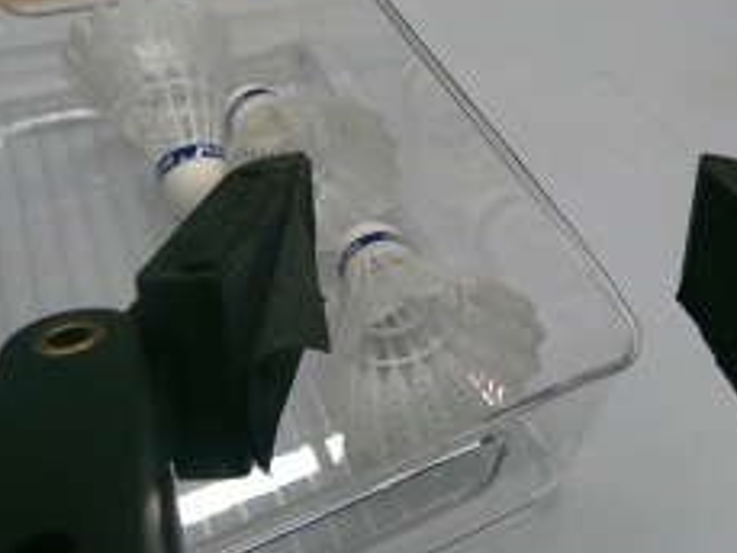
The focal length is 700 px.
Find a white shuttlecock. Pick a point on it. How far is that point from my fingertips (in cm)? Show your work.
Where the fingertips would meet: at (498, 221), depth: about 10.8 cm
White shuttlecock: at (146, 56), depth: about 25.0 cm
Ahead = object depth - fingertip depth = 25.0 - 10.8 = 14.2 cm
Right of the fingertips: about -12.0 cm
Down from the fingertips: about -6.6 cm
Total distance = sqrt(ahead^2 + right^2 + down^2) = sqrt(14.2^2 + (-12.0)^2 + (-6.6)^2) = 19.7 cm
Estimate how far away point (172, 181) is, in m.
0.244
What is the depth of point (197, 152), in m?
0.246
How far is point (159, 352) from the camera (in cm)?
7.8
